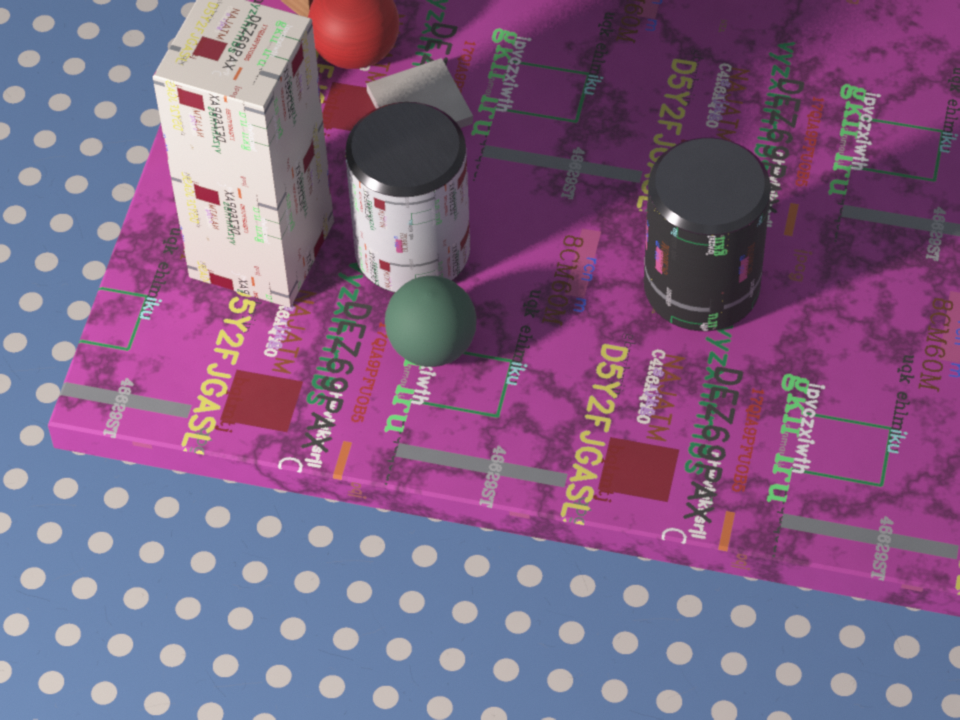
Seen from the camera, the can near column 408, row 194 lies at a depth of 1.68 meters.
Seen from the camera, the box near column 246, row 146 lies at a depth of 1.64 meters.
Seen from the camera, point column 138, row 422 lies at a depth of 1.72 meters.
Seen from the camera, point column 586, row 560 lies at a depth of 2.65 meters.
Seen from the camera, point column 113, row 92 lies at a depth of 2.98 meters.
